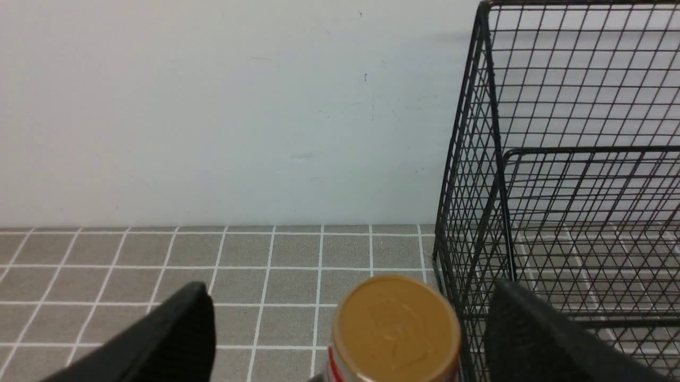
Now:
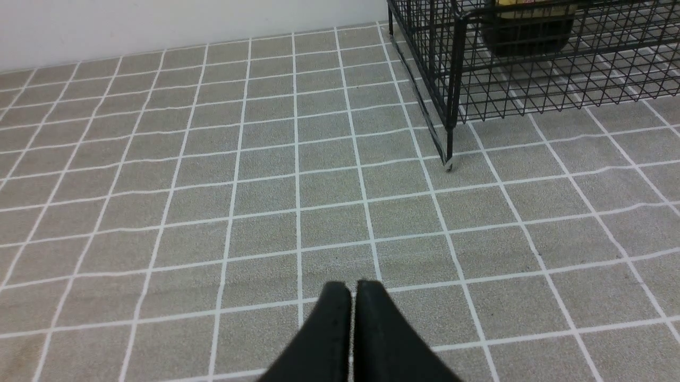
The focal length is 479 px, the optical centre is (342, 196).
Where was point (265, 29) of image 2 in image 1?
[291, 221]
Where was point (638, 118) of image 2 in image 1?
out of view
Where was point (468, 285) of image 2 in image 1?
out of view
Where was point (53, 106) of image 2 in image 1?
[37, 312]
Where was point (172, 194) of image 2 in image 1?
out of view
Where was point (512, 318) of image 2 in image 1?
out of view
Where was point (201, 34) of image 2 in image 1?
[218, 218]
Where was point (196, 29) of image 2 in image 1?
[214, 214]
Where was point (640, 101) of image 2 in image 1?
out of view
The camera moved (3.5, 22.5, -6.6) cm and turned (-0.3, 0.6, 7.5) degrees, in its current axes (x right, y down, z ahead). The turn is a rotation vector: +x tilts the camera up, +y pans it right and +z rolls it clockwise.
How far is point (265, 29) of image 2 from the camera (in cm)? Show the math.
In image 1: (291, 221)
Lens distortion: small
Corrected for the turn = (291, 221) rotated by (0.3, -0.6, -7.5) degrees = (289, 225)
Parallax in y = 225 − 29 = 196 px
Pixels from centre = 225 − 196 = 29 px
Depth = (focal length × move down − pixels from centre × move ahead) / parallax = (479 × 22.5 − 29 × (-6.6)) / 196 = (10777.5 − (-191.4)) / 196 = 10968.9 / 196 = 56.0 cm
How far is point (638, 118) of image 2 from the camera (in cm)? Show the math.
In image 1: out of view, so can't triangulate
Depth by eye ≈ 39.2 cm
